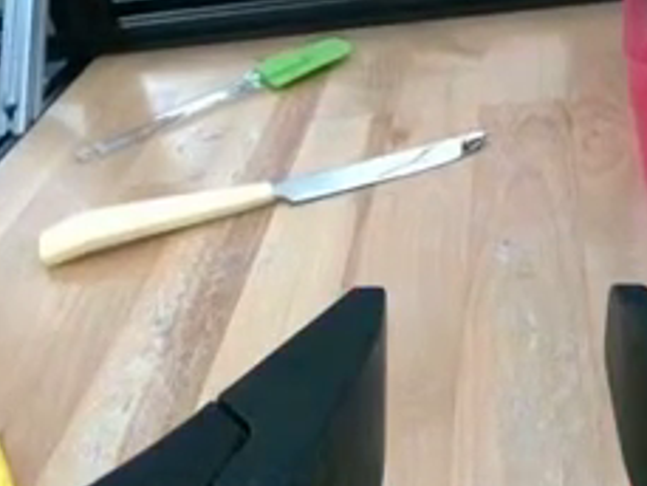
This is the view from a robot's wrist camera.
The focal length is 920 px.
* **depth reading for point <351, 425>:** 7.9 centimetres
* **distance from camera to point <80, 346>:** 37.9 centimetres
* **point <72, 111> depth estimate:** 57.1 centimetres
* **spatial distance point <354, 89> to point <72, 111>:** 17.8 centimetres
